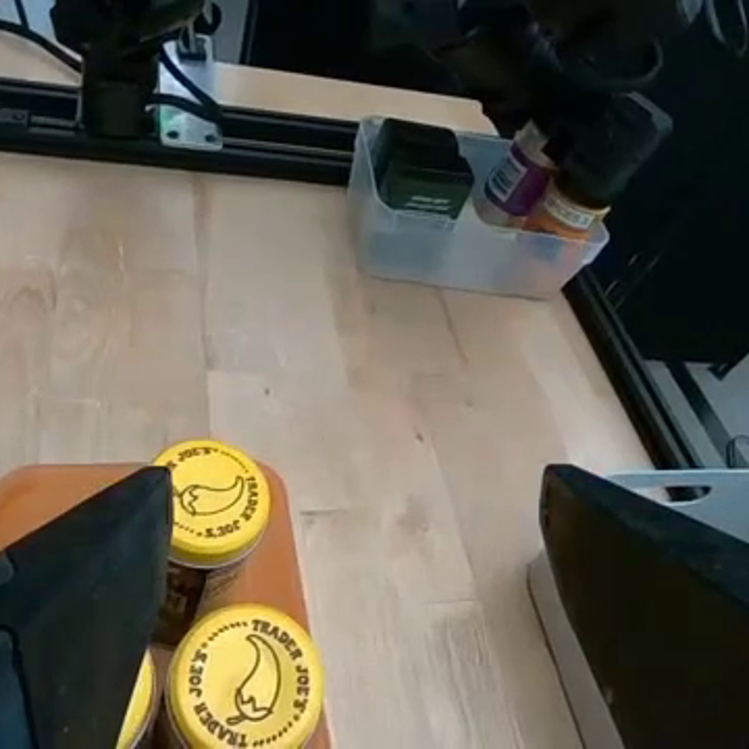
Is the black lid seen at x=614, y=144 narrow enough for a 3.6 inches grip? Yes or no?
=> Yes
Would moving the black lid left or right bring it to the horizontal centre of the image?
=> left
